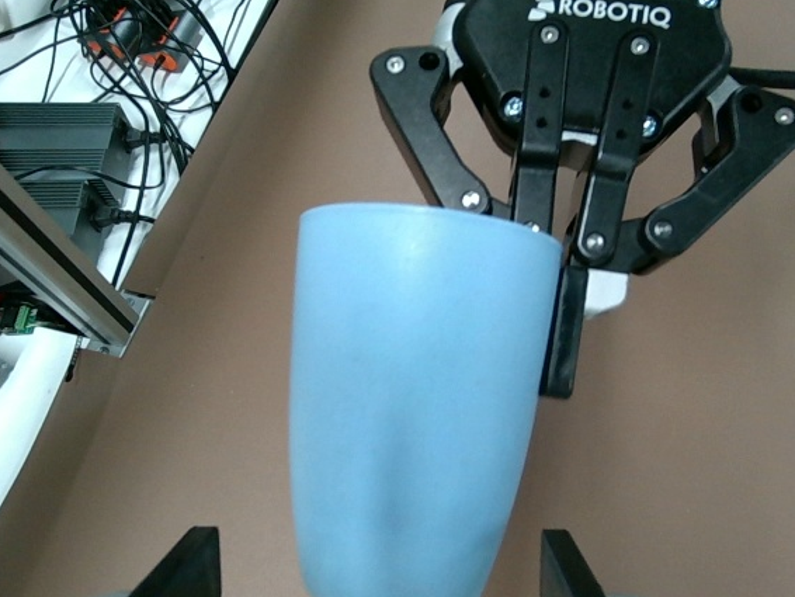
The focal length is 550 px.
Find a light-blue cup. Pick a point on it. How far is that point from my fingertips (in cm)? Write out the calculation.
Where the fingertips would meet: at (383, 539), depth: about 16.4 cm
Light-blue cup: at (423, 305), depth: about 13.1 cm
Forward = object depth - fingertip depth = 13.1 - 16.4 = -3.3 cm
Right of the fingertips: about 1.2 cm
Down from the fingertips: about -6.9 cm
Distance = sqrt(forward^2 + right^2 + down^2) = sqrt((-3.3)^2 + 1.2^2 + (-6.9)^2) = 7.7 cm
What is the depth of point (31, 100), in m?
0.711
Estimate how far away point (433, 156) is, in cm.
17.7
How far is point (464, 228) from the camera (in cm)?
13.1
